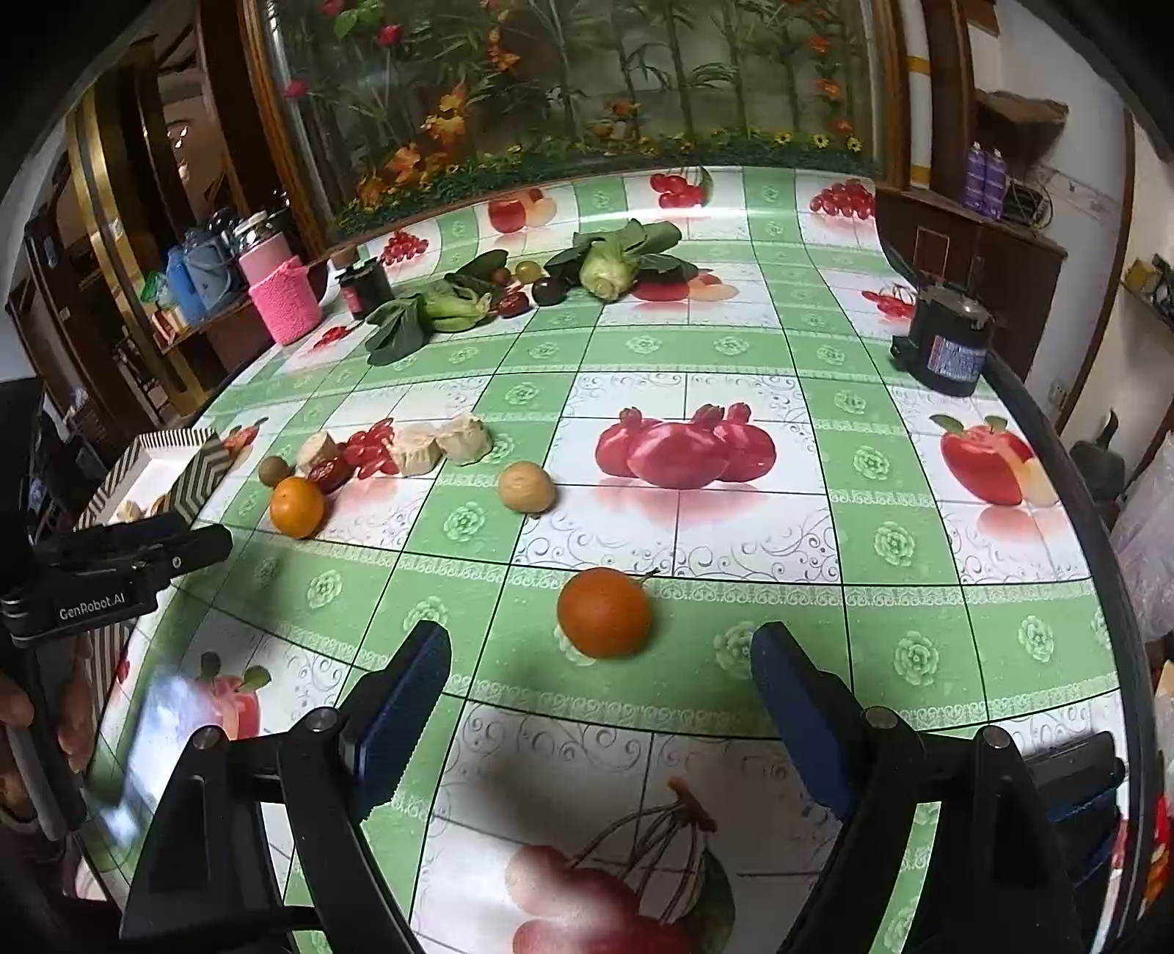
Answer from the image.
I need the actual distance from the black canister located at (365, 286) to the red fruit located at (752, 448), not the on-screen one.
[a] 21.7 cm
[b] 45.4 cm
[c] 31.4 cm
[d] 15.0 cm
b
Planning a pinch grasp: is the tan round fruit located at (523, 485) narrower than the 6 cm finger gap?
[a] Yes
[b] No
a
So how far away from us is the black canister located at (365, 286) in this picture?
[a] 67.1 cm
[b] 26.0 cm
[c] 41.7 cm
c
Find the depth of the tan round fruit located at (523, 485).
[a] 38.7 cm
[b] 9.4 cm
[c] 19.0 cm
c
